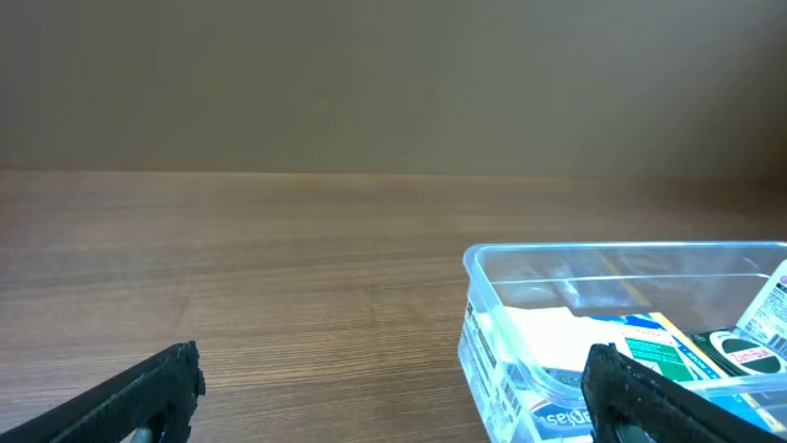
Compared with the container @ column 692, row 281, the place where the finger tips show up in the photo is lower.
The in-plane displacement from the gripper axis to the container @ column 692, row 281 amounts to 25.6 cm to the right and 12.1 cm down.
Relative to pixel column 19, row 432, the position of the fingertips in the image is higher.
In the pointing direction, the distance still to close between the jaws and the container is 21.2 cm.
